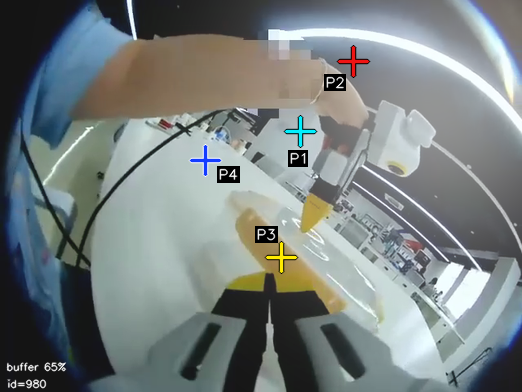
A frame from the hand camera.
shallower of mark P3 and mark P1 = Mark P3.
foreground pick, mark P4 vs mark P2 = Mark P4.
